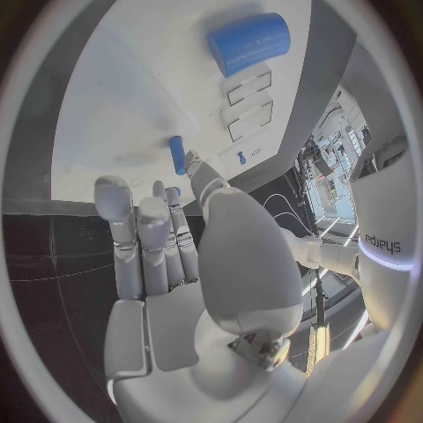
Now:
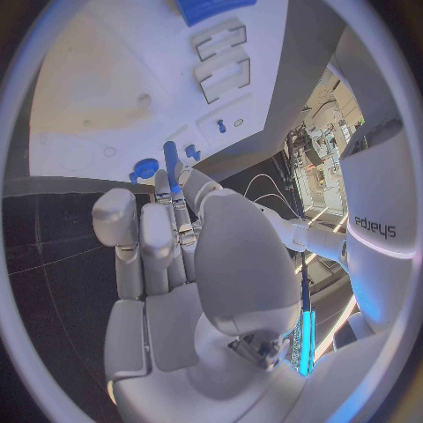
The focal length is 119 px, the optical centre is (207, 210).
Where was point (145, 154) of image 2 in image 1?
[169, 184]
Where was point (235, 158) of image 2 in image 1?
[250, 180]
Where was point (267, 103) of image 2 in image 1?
[282, 132]
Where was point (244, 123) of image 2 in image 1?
[261, 152]
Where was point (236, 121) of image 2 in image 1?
[254, 151]
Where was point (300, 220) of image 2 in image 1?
[314, 237]
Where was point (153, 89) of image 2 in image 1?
[183, 129]
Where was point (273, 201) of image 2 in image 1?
[287, 219]
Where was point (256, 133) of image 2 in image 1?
[270, 157]
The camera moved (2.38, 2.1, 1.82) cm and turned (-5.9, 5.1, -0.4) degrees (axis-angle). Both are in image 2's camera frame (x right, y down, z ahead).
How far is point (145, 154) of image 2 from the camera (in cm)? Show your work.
Match in image 1: (169, 184)
Lens distortion: too large to triangulate
Depth by eye ≈ 21.8 cm
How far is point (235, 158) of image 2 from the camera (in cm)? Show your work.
Match in image 1: (250, 180)
Lens distortion: too large to triangulate
Depth by eye ≈ 47.2 cm
